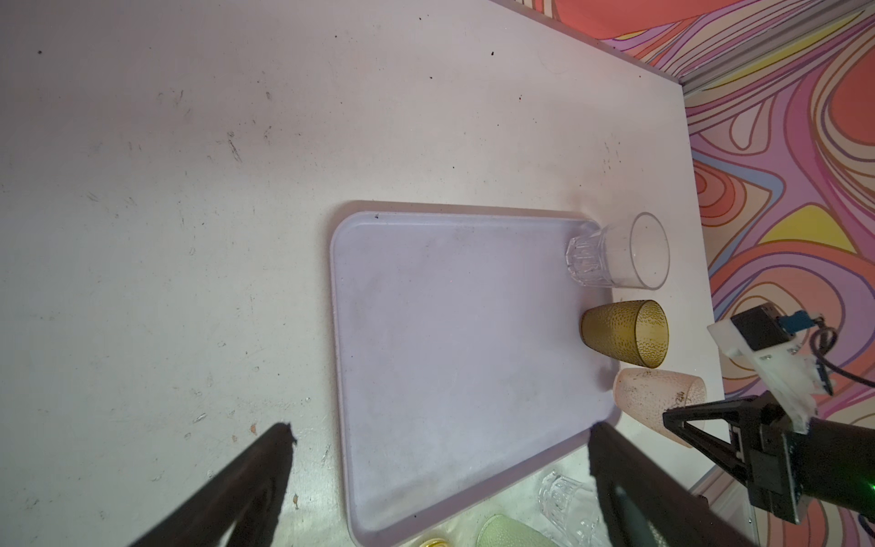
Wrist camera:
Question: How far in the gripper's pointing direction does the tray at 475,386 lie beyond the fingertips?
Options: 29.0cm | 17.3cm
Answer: 17.3cm

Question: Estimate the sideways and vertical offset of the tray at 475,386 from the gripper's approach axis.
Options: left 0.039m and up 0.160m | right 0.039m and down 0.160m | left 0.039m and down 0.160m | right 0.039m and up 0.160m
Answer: right 0.039m and down 0.160m

